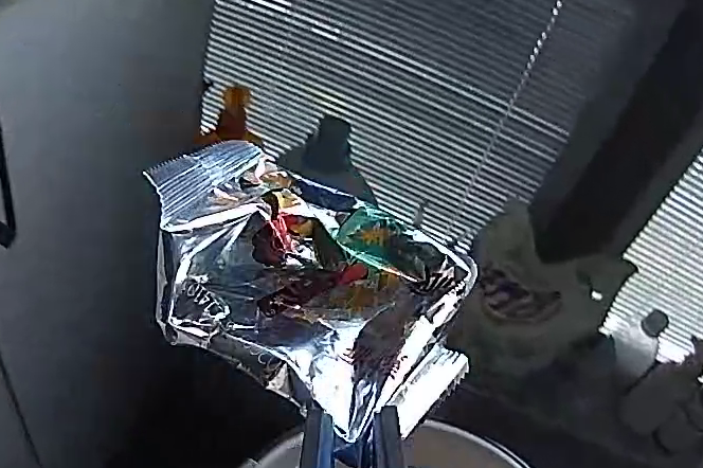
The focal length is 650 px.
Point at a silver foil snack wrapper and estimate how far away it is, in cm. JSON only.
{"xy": [313, 289], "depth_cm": 14.7}
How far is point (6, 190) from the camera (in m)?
0.36
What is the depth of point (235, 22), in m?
0.74
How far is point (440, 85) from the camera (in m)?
0.72
